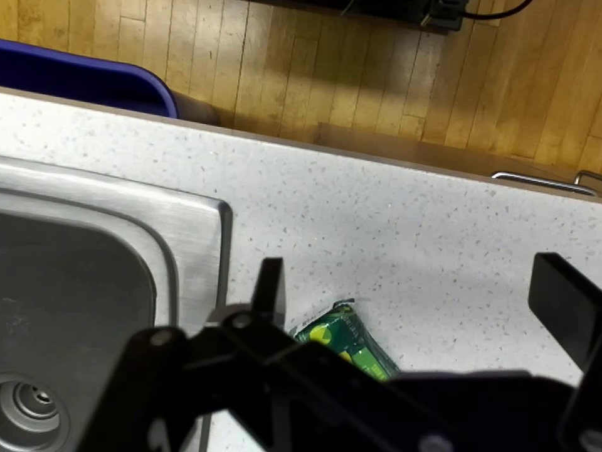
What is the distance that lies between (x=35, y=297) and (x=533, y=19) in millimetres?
1134

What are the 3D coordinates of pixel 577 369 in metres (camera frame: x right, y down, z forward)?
(0.203, 0.106, 0.329)

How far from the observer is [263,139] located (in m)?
0.30

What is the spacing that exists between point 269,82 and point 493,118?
1.846 feet

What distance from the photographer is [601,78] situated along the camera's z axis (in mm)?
1076

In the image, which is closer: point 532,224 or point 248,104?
point 532,224

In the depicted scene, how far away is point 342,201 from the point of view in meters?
0.30

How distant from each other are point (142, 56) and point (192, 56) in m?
0.12

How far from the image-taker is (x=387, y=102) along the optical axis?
1116 mm

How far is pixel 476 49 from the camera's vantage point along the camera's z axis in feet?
3.50

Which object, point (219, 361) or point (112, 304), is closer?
point (219, 361)

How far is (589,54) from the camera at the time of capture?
1.06 metres

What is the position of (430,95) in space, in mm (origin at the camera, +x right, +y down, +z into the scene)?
(318, -319, 1106)

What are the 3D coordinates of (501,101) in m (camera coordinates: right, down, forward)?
(0.493, -0.306, 1.102)

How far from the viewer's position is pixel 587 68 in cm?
107.0

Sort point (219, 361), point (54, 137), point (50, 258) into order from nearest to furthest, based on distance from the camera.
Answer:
1. point (219, 361)
2. point (54, 137)
3. point (50, 258)

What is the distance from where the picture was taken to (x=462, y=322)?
1.060ft

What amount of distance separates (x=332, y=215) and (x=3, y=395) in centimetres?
48.0

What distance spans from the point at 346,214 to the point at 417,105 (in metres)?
0.90

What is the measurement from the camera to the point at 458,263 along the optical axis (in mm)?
311

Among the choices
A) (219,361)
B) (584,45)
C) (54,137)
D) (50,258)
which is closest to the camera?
(219,361)

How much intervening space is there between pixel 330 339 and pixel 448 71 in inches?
37.91
